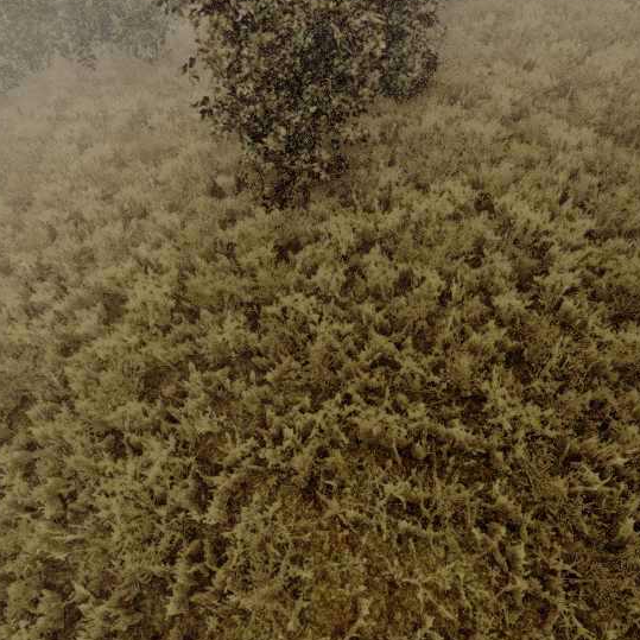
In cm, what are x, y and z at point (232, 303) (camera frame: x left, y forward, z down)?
(117, 501, -22)

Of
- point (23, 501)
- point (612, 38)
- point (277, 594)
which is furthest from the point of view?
point (612, 38)

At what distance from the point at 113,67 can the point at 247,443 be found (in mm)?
12741

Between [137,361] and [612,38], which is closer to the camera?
[137,361]

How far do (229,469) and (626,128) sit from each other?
25.2ft

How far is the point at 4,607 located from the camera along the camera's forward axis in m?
3.47

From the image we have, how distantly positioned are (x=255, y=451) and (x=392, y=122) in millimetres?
6817

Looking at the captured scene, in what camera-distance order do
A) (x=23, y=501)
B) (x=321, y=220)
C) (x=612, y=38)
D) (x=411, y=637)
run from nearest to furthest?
(x=411, y=637), (x=23, y=501), (x=321, y=220), (x=612, y=38)

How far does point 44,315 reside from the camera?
549 centimetres

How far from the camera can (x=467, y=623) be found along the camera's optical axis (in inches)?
122

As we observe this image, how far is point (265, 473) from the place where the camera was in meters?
3.98

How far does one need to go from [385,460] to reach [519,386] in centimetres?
154

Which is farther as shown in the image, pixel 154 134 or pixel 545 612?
pixel 154 134

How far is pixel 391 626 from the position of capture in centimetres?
313

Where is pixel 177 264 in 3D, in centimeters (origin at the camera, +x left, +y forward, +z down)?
(215, 567, -84)

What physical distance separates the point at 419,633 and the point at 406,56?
301 inches

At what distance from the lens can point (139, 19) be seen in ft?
30.3

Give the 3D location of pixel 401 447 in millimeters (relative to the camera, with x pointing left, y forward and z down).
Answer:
(-851, 3977, 1331)

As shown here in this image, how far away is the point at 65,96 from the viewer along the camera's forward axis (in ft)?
32.0

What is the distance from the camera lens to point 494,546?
3091 mm

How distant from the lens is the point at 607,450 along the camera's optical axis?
344cm

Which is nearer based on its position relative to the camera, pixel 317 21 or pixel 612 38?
pixel 317 21

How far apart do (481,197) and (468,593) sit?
546 centimetres
